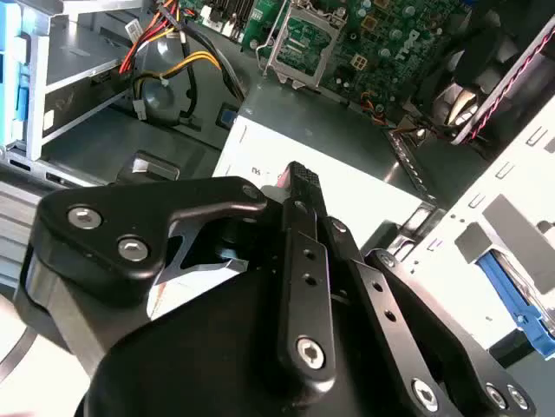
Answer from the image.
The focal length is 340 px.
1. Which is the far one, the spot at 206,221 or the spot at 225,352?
the spot at 206,221
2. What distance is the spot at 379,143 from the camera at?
27.9 cm
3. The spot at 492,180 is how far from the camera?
19.2 cm
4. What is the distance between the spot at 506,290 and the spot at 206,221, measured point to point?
35.8 cm
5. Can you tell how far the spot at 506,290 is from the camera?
34.1 cm
